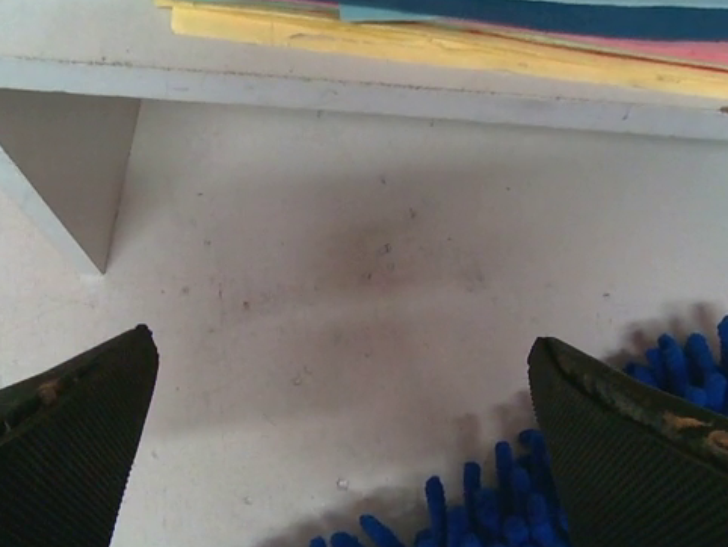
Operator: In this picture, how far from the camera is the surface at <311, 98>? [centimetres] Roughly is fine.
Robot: About 14cm from the camera.
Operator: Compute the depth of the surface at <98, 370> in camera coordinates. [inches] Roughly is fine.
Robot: I'd estimate 5in.
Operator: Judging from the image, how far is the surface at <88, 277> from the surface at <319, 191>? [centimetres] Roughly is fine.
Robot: 10cm
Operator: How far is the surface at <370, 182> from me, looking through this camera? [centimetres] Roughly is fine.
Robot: The camera is 27cm from the surface at <370, 182>.
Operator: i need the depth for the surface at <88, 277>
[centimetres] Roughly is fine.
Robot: 24cm, roughly.
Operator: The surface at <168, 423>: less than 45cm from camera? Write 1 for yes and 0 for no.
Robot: 1
